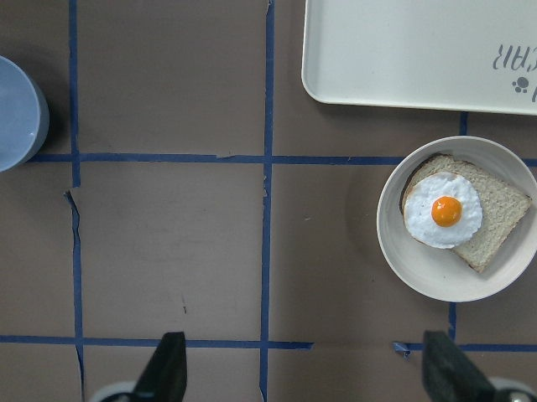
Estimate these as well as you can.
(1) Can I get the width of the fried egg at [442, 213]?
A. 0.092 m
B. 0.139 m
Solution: A.
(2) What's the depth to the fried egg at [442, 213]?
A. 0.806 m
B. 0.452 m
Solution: B.
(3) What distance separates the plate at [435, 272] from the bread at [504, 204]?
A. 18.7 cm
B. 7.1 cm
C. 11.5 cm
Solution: C.
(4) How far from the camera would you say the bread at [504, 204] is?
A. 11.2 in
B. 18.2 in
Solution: B.
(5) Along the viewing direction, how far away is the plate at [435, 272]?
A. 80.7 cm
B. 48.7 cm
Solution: B.
